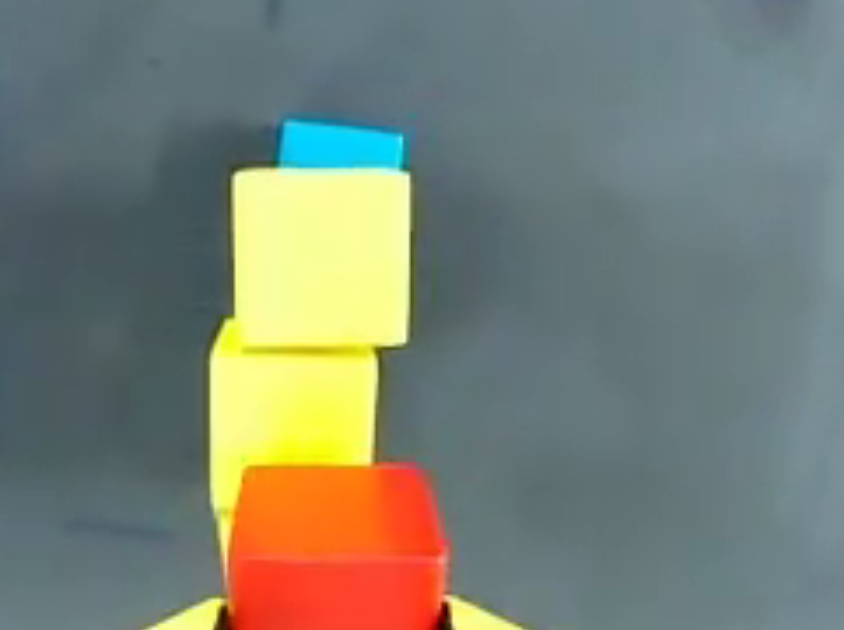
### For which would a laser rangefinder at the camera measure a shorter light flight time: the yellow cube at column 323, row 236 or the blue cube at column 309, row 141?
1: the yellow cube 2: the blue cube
1

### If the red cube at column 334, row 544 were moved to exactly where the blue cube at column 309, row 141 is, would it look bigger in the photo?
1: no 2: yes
1

